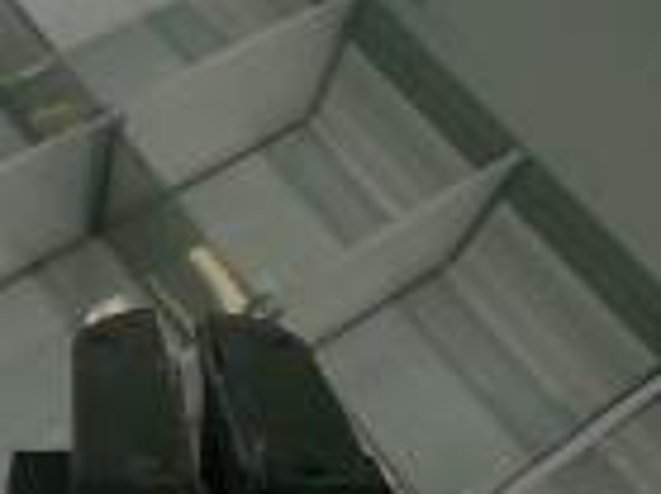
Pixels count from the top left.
Input: Tell me if the organizer box at 40,220 is nearer to the camera than 90 mm. Reply YES or NO.
Output: NO.
Input: The spot at pixel 130,68 or the spot at pixel 639,334, farther from camera?
Output: spot at pixel 130,68
Input: Which of the spot at pixel 416,406 or the spot at pixel 454,40 is the shorter distance from the camera?
Output: spot at pixel 416,406
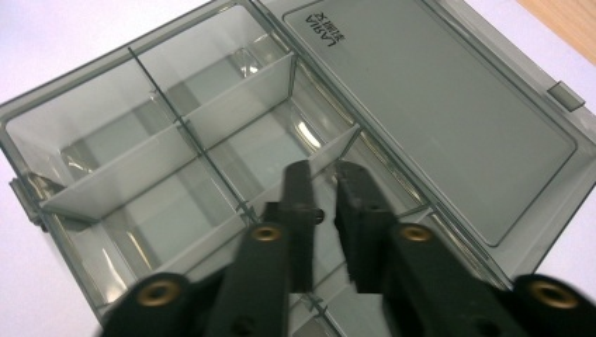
Input: Tell me if the thin divider at 336,149 is nearer to the camera than 70 mm. Reply YES or NO.
Output: NO.
Input: Which of the spot at pixel 555,274 or the spot at pixel 65,80 is the shorter distance from the camera?
Output: spot at pixel 65,80
